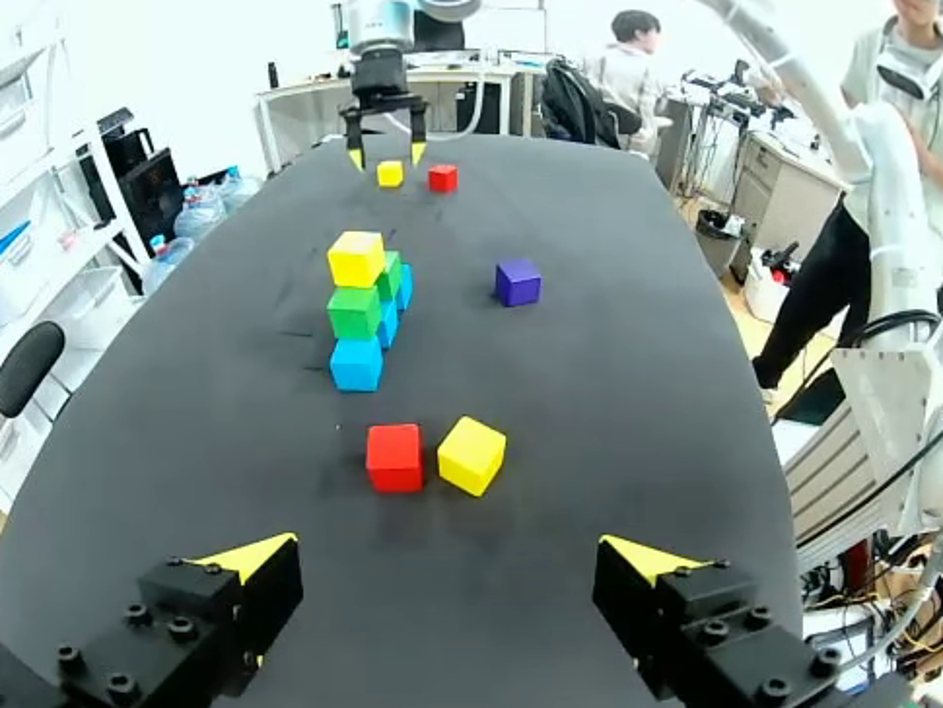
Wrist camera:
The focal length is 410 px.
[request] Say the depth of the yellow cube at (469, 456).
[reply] roughly 23.5 cm
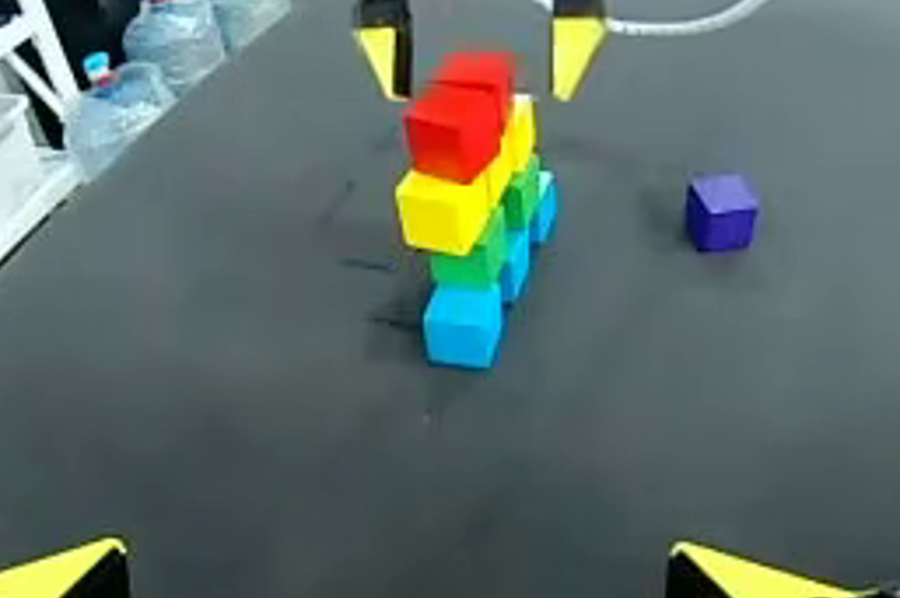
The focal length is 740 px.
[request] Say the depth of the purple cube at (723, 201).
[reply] roughly 37.2 cm
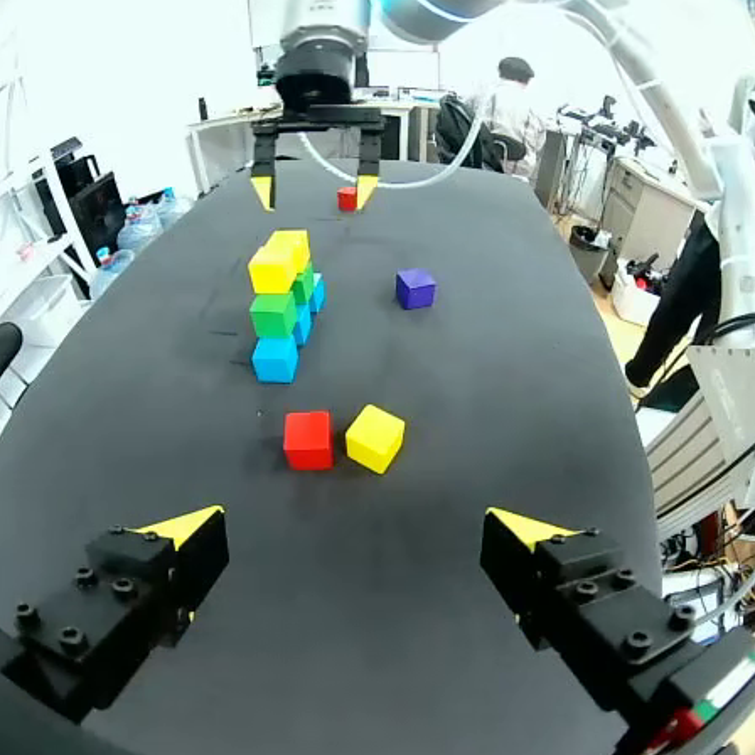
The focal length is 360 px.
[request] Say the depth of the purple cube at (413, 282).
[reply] roughly 34.4 cm
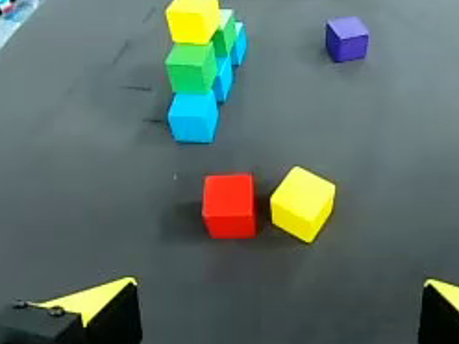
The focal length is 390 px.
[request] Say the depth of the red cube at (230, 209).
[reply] roughly 23.5 cm
